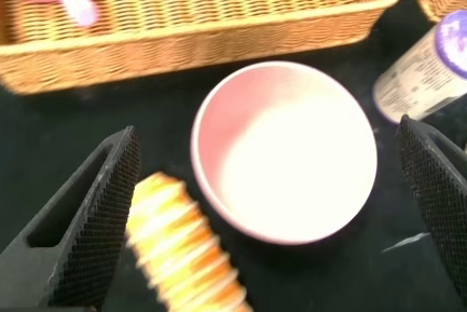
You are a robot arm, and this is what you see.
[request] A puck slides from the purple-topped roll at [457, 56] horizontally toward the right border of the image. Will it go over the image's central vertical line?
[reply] No.
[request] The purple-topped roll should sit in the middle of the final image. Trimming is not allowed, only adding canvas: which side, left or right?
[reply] Right.
